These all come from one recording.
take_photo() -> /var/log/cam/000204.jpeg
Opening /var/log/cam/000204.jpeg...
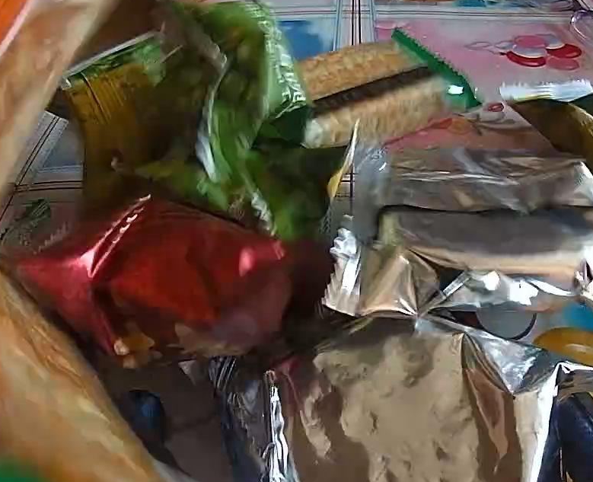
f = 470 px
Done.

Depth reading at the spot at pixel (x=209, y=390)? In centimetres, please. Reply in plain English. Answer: The depth is 12.1 centimeters.
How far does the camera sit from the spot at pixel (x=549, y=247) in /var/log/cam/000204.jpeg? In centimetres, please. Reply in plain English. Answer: Depth: 10.0 centimeters.
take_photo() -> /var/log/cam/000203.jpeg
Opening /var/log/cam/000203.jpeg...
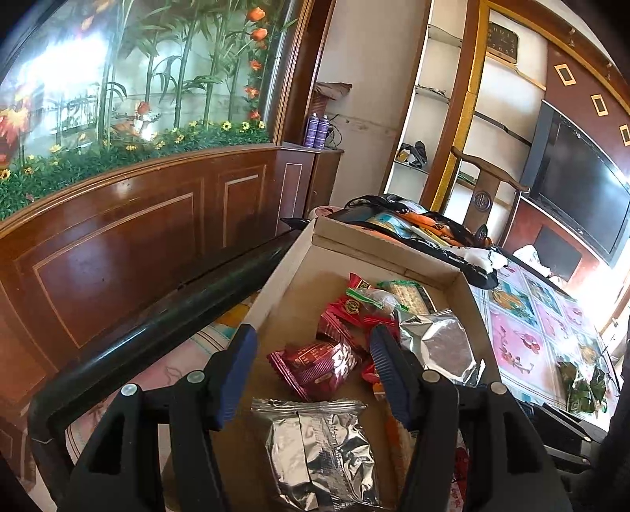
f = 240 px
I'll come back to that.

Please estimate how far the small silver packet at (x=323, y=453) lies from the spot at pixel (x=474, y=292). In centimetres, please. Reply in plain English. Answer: About 34.9 centimeters.
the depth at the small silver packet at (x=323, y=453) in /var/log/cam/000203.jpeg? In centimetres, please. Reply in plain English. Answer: Looks like 10.1 centimeters.
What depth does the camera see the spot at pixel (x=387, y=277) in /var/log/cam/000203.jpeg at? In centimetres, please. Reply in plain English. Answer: 28.3 centimeters from the camera.
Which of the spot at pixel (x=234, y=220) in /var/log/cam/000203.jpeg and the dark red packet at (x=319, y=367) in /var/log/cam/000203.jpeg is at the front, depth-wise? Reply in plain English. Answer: The dark red packet at (x=319, y=367) in /var/log/cam/000203.jpeg, I think.
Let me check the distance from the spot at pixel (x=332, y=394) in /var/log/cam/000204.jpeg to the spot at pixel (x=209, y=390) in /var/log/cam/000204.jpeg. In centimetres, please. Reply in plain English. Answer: I get 4.2 centimeters.
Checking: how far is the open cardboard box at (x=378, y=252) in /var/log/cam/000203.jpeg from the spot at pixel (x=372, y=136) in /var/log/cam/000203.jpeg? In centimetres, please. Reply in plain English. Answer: It comes to 151.4 centimeters.
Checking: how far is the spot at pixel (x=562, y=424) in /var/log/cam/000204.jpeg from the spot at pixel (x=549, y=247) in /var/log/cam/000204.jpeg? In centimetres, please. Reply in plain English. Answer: roughly 4.2 centimeters
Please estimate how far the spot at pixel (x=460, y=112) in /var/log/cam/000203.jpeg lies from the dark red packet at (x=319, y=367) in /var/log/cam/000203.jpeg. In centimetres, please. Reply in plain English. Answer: The distance is about 161.3 centimeters.
